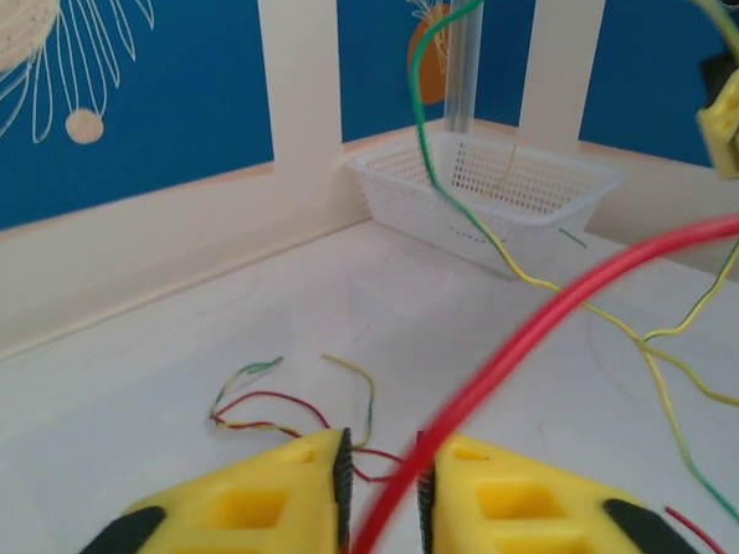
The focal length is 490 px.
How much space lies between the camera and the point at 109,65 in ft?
1.670

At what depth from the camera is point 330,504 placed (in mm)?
66

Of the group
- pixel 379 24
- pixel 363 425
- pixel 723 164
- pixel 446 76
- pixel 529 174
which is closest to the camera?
pixel 723 164

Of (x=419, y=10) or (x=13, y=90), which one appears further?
(x=419, y=10)

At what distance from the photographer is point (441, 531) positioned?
0.063 meters

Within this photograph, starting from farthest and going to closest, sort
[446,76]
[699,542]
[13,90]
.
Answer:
1. [446,76]
2. [13,90]
3. [699,542]

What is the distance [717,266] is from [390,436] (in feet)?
1.849

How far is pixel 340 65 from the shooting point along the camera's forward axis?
0.706 metres

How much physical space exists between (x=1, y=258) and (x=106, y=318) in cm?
12.7

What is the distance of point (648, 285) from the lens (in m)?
0.629

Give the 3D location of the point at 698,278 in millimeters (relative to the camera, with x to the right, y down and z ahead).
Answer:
(439, 2, 639)

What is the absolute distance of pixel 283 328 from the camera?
1.842 feet

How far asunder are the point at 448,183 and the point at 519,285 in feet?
1.100

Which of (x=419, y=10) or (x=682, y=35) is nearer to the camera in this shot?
(x=682, y=35)

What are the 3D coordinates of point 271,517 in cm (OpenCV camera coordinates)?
(-1.4, 3.5, 7.2)

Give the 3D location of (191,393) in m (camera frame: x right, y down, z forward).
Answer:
(-0.171, 0.112, 0.473)

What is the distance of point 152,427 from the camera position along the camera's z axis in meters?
0.437

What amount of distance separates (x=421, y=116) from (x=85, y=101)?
1.685 feet

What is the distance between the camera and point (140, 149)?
0.563m

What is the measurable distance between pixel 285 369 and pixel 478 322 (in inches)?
8.90

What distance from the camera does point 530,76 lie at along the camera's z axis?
79.3 centimetres

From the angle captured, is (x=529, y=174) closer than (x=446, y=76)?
Yes

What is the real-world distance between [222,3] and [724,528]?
69.1 cm
